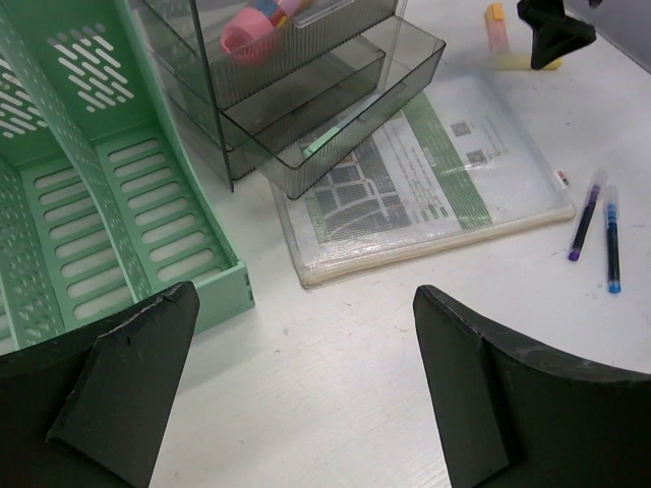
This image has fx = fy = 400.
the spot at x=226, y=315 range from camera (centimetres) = 36.2
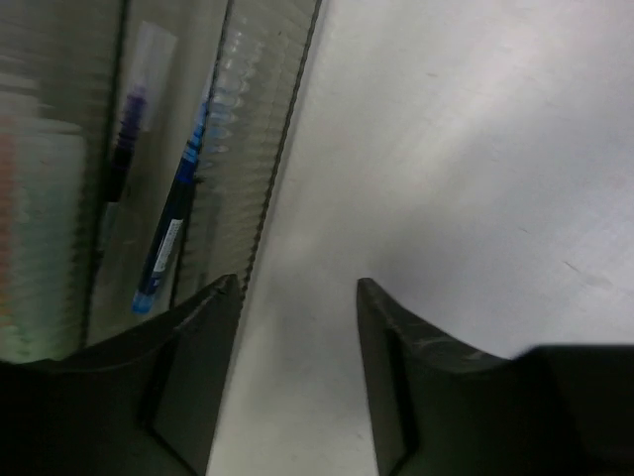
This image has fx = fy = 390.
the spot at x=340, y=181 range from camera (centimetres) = 15.1
